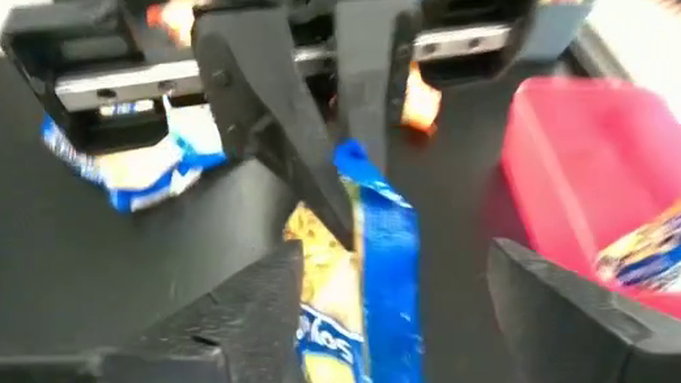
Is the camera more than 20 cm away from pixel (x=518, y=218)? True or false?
true

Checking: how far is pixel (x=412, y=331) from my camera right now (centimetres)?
approx. 11.1 cm

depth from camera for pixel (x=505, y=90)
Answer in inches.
approx. 17.0 in

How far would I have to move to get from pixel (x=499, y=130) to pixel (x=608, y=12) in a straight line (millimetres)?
approx. 2552 mm

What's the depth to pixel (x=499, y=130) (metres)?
approx. 0.393 m

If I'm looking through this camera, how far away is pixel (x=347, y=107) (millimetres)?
approx. 132 mm

